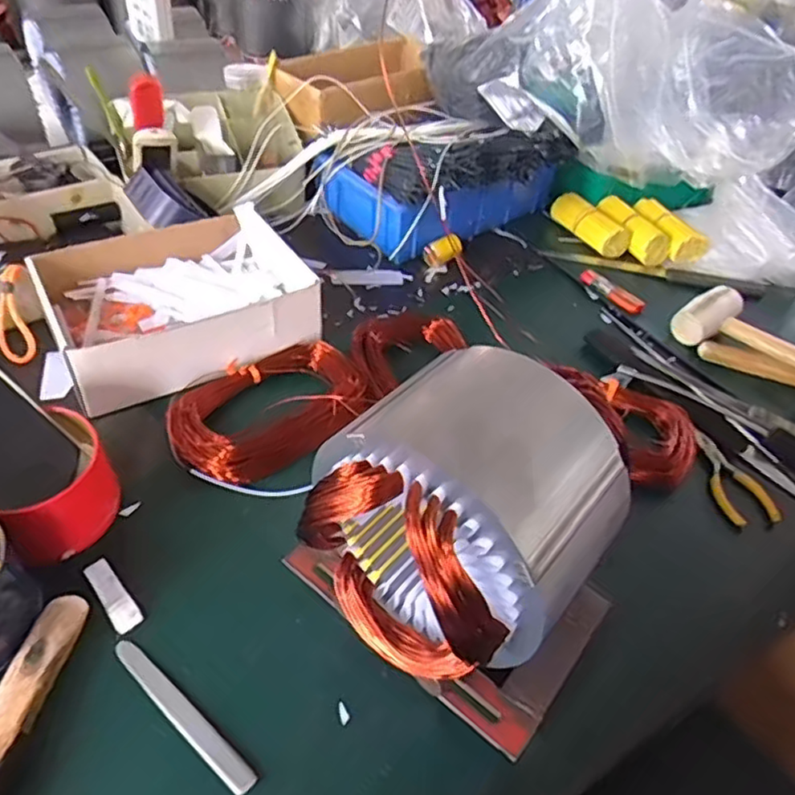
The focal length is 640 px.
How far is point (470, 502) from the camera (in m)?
0.302
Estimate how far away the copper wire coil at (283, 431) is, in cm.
58.9
